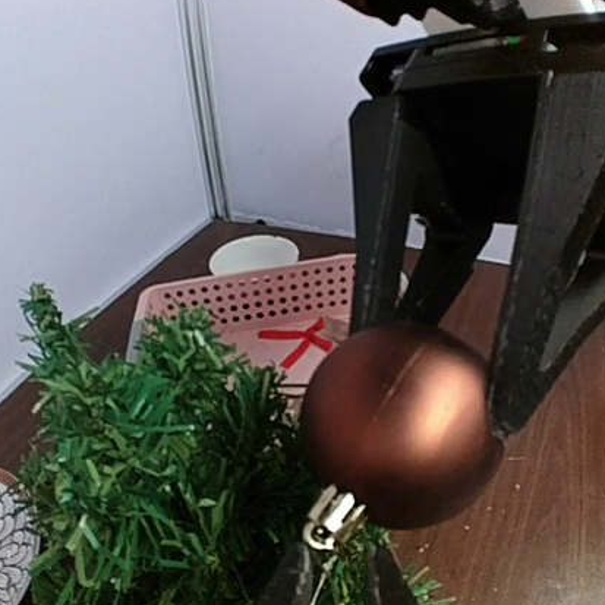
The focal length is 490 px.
Is the ball thinner than 0.09 m across?

yes

Is it left or right that the ball needs to move in order to be horizontally centred in the image?

left

